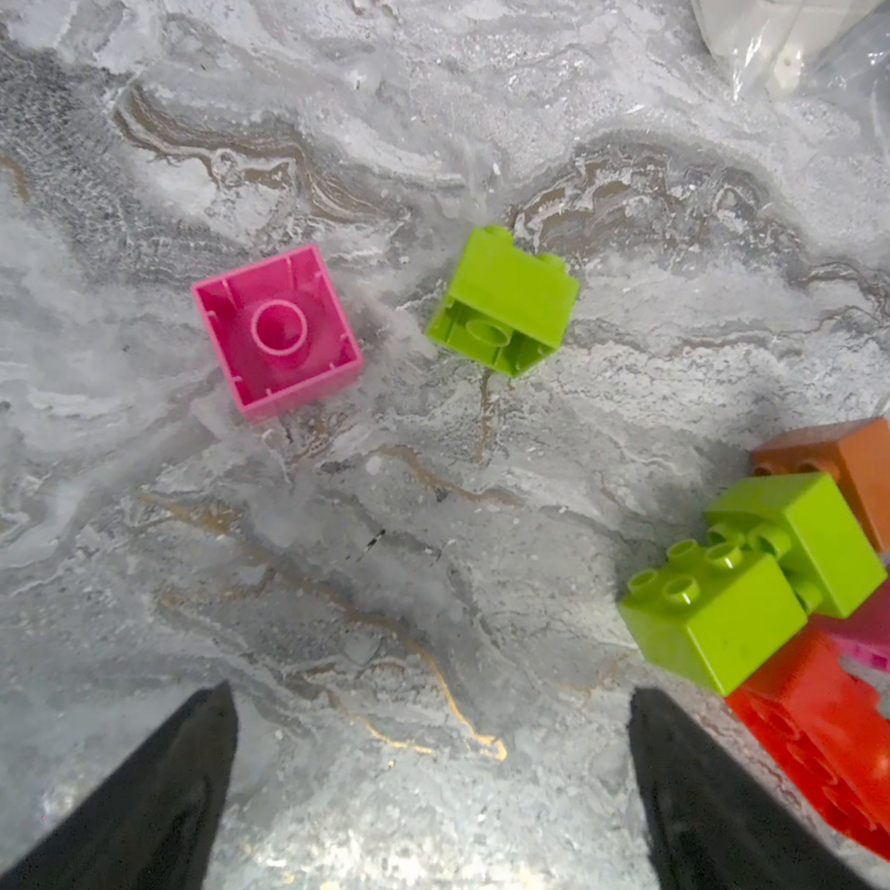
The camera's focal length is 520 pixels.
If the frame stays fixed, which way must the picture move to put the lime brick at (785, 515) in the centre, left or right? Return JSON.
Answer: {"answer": "left"}
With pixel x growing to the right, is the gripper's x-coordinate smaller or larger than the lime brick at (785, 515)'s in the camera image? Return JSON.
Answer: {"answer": "smaller"}
